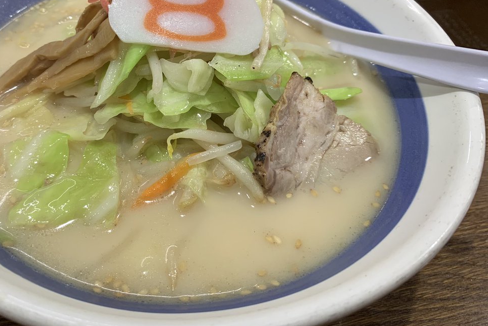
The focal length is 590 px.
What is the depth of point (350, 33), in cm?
25.2
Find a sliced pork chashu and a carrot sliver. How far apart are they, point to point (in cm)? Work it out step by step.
Sliced pork chashu: at (308, 140), depth ≈ 21.9 cm
Carrot sliver: at (164, 183), depth ≈ 21.2 cm
Gap in the image plane ≈ 5.6 cm
Depth gap = 21.9 - 21.2 = 0.7 cm
Total distance = √(gap in the image plane² + depth gap²) = √(5.6² + 0.7²) = 5.6 cm
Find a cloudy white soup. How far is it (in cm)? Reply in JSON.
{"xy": [170, 137], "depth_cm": 21.3}
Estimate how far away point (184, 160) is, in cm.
21.6
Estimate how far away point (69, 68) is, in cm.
22.5
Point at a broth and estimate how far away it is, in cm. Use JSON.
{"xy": [164, 228], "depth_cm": 20.5}
